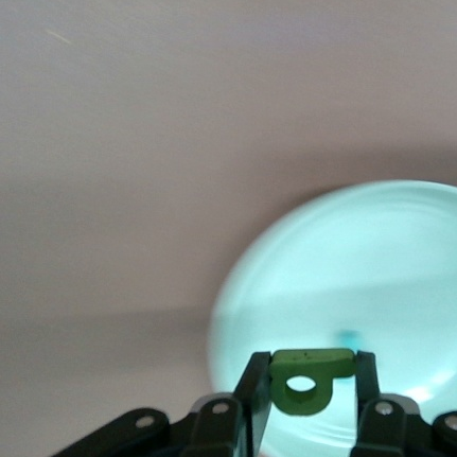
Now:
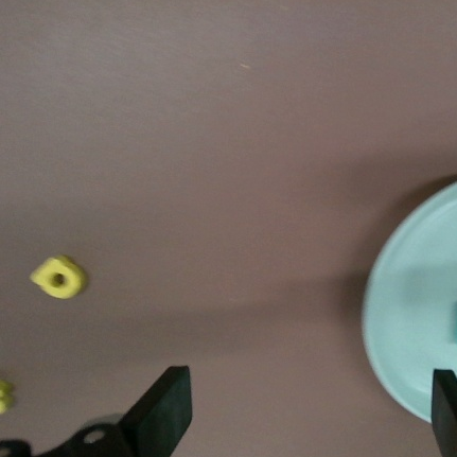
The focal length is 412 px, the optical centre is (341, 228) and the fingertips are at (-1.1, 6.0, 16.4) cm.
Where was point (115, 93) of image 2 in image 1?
out of view
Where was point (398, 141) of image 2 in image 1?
[262, 144]
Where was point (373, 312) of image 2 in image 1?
[229, 349]
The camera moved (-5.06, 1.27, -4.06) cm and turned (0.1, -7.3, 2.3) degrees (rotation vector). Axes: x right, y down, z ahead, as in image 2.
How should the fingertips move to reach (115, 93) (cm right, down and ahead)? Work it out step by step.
Match in image 1: out of view, so can't triangulate
Depth by eye ≈ 24.5 cm
Right of the camera ≈ -13.7 cm
Down from the camera ≈ -8.1 cm
From the fingertips = (right, down, depth) - fingertips = (-13.7, -8.1, 24.5) - (-1.1, 6.0, 16.4) = (-12.6, -14.1, 8.1) cm
Between the fingers? no
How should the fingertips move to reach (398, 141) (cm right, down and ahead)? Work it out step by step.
Match in image 1: (262, 144)
Lens distortion: small
Without the rotation = (262, 144) rotated by (-0.1, 7.3, -2.3) degrees = (312, 148)
Disparity in x = 312 - 398 = -86 px
Pixels from centre = 312 - 341 = -29 px
Depth = (focal length · move right - pixels from centre · move ahead) / disparity = (412 · (-5.06) - (-29) · (-4.06)) / (-86) = (-2084.72 - 117.74) / (-86) = -2202.46 / (-86) = 25.6 cm
Right of the camera = (x - centre x) · depth / focal length = (398 - 341) · 25.6 / 412 = 3.5 cm
Down from the camera = (y - centre y) · depth / focal length = (141 - 228) · 25.6 / 412 = -5.4 cm
From the fingertips = (right, down, depth) - fingertips = (3.5, -5.4, 25.6) - (-1.1, 6.0, 16.4) = (4.6, -11.4, 9.2) cm
Between the fingers? no
